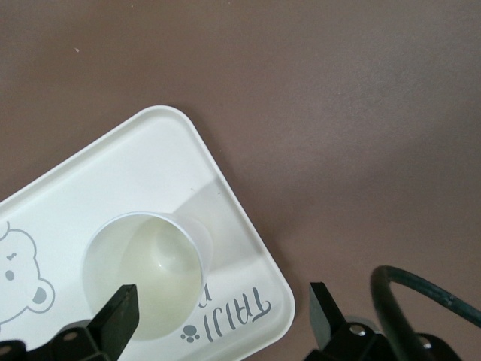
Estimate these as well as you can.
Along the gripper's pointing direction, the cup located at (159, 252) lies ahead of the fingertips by 8.5 centimeters.
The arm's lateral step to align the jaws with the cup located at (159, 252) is 5.9 centimeters to the left.
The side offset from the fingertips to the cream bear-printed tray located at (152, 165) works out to 6.7 centimeters to the left.
